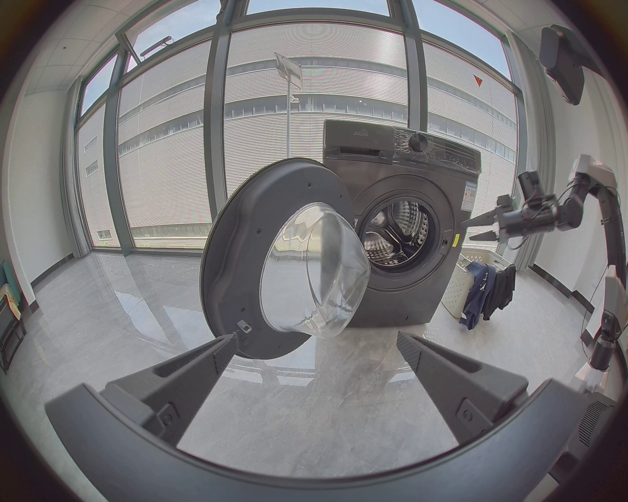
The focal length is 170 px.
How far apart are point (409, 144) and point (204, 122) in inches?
51.03

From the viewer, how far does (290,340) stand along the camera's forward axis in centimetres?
35.9

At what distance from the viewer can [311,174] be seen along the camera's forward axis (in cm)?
28.8

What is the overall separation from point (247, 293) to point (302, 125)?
1.237 meters

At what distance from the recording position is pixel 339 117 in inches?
39.21

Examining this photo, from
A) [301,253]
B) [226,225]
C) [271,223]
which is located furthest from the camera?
[301,253]

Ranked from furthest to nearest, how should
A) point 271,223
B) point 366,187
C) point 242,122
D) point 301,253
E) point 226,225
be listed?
point 242,122
point 366,187
point 301,253
point 271,223
point 226,225

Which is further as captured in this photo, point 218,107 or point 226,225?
point 218,107

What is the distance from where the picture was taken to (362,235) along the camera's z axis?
22.51 inches

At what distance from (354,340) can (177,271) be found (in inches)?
56.03

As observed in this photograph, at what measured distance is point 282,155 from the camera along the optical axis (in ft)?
3.717

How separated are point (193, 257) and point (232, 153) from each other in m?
1.016

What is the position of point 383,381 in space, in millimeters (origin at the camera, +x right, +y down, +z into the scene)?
(267, 498, 518)

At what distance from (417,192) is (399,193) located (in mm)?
66

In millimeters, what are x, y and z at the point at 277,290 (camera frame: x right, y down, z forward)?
(-61, 66, 281)

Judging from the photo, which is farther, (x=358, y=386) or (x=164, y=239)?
(x=164, y=239)

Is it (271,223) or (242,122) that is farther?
(242,122)

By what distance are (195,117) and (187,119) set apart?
0.086m

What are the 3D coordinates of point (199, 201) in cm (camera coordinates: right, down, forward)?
(-98.3, -42.3, 126.3)

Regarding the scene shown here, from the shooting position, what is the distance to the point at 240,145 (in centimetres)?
110.0

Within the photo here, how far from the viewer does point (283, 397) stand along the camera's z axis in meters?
0.474

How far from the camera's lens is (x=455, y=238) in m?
0.545

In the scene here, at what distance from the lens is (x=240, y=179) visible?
121.2 cm
